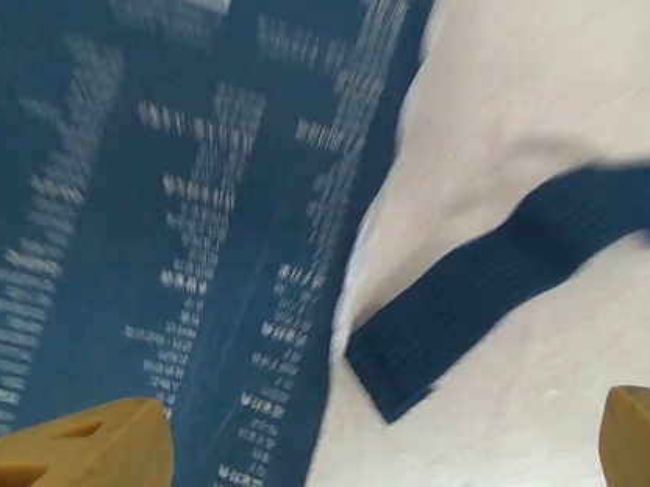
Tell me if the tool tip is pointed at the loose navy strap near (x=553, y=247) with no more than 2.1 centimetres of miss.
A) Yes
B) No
B
